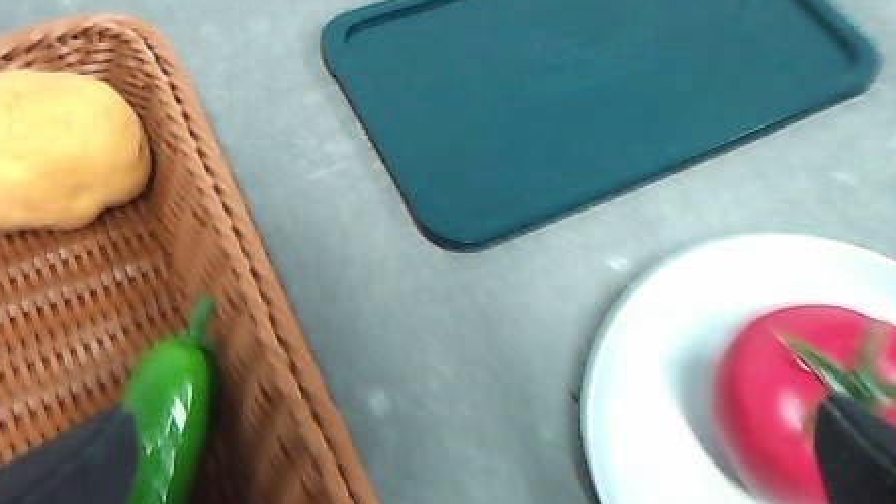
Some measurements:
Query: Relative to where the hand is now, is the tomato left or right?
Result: Right
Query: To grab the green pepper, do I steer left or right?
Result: Left
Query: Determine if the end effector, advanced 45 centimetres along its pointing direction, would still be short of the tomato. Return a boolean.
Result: False
